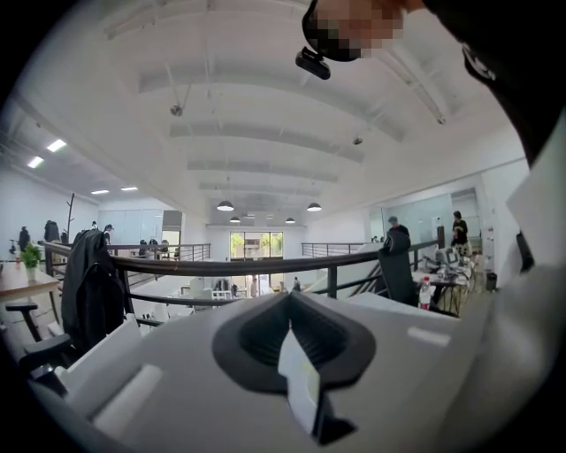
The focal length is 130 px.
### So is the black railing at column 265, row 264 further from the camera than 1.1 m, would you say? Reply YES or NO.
NO

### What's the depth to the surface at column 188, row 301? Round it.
0.6 m

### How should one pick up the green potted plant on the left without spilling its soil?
Hold the pot and keep it upright.

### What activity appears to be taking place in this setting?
Someone seems to be operating a gripper in an office.

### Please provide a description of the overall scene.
The photo shows a bright, white-walled interior with a high ceiling and hanging lamps, seen through a wide-angle lens. Desks, chairs and a dark jacket stand near a railing, and a few people are visible in the background. Part of a person wearing dark clothing appears at the upper right, with the face blurred.

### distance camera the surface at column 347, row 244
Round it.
4.6 m

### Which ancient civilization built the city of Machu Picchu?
Machu Picchu was built by the Inca civilization.

